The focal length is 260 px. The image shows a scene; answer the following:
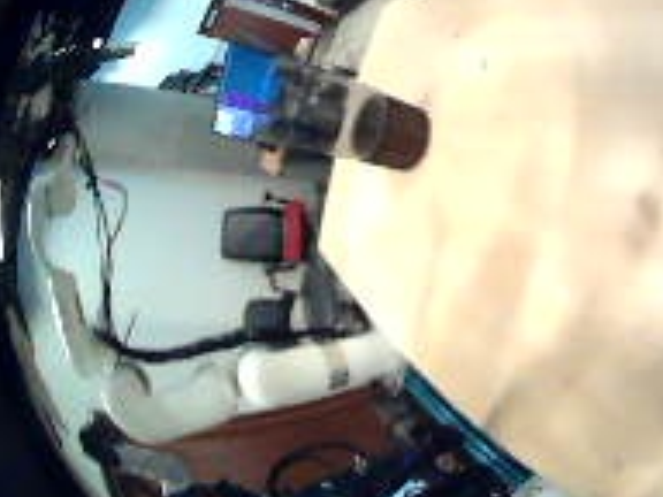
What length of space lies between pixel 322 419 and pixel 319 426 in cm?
5.0

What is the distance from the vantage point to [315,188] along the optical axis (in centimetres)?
286.2

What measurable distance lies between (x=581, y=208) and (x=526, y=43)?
23.4 centimetres

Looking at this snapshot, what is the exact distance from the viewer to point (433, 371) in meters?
0.381

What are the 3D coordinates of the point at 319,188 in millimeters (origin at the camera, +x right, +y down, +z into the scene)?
(-148, -632, 2863)

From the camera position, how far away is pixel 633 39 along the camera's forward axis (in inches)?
2.91

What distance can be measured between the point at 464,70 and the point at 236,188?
2528 millimetres

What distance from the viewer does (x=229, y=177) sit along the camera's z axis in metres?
2.558

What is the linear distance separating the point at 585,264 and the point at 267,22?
4.482 meters

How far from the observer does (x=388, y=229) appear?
485 millimetres

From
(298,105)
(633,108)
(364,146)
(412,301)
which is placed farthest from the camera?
(412,301)

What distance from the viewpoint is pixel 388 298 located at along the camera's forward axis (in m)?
0.491

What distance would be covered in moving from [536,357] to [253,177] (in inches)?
108.79

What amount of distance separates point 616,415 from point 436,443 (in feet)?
1.219

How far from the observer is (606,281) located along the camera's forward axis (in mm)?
143

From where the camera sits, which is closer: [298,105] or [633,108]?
[633,108]

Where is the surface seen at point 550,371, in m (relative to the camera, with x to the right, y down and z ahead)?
(0.214, 0.147, 0.198)

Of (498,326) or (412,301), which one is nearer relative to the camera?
(498,326)

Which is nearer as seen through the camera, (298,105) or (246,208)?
(298,105)

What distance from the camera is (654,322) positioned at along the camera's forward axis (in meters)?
0.099

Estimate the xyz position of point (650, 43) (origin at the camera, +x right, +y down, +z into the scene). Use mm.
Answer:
(267, -196, 58)

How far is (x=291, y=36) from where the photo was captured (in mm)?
3250

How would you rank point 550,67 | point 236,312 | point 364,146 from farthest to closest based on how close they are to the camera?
point 236,312 > point 364,146 > point 550,67
